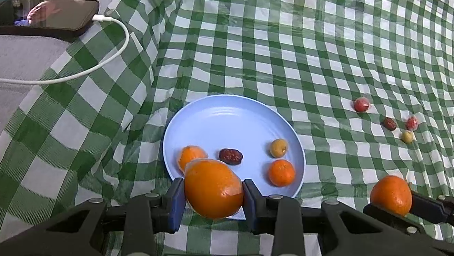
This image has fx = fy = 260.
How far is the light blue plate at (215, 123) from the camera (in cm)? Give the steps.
Actual size ≈ 20.1 cm
Edge pixels: (166, 130), (304, 154)
Size in the image = sqrt((304 - 166)^2 + (154 - 130)^2) = 140 px
Depth = focal length * actual size / size in the image = 260 * 20.1 / 140 = 37.3 cm
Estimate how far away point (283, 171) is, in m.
0.330
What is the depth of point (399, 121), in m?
0.474
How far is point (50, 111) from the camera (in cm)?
20.4
